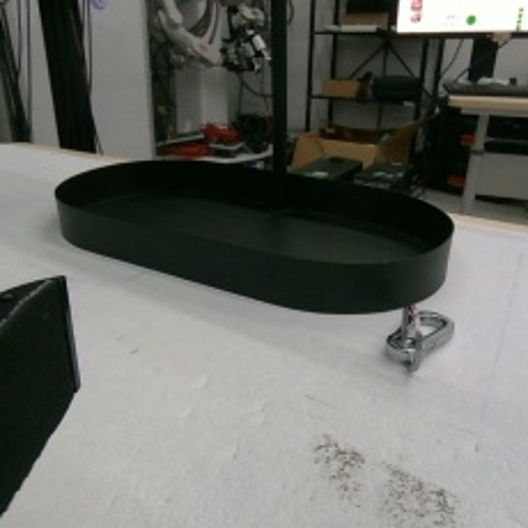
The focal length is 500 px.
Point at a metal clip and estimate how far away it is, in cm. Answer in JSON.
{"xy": [409, 345], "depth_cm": 22.5}
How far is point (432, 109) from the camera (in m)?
2.727
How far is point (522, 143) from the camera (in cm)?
231.0
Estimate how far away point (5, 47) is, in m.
1.346
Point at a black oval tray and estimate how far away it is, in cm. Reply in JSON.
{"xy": [315, 246], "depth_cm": 34.6}
